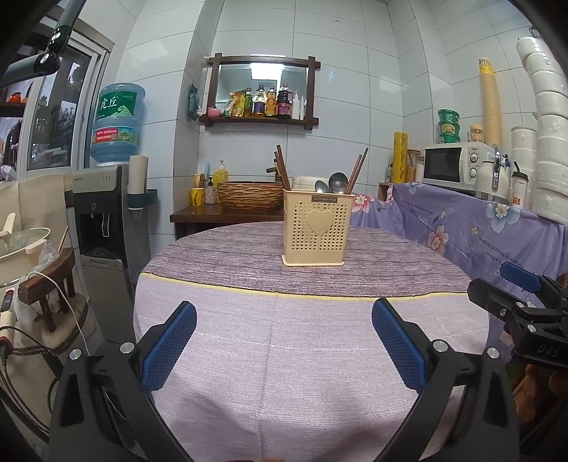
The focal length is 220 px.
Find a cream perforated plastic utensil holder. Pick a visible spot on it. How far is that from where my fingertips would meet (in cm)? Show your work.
Where the fingertips would meet: at (284, 295), depth: about 13.1 cm
Cream perforated plastic utensil holder: at (316, 219), depth: about 42.8 cm
Ahead = object depth - fingertip depth = 42.8 - 13.1 = 29.7 cm
Right of the fingertips: about 6.3 cm
Down from the fingertips: about -7.3 cm
Distance = sqrt(ahead^2 + right^2 + down^2) = sqrt(29.7^2 + 6.3^2 + (-7.3)^2) = 31.2 cm
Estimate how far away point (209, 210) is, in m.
1.063
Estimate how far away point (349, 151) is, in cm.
139.7
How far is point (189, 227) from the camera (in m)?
0.995
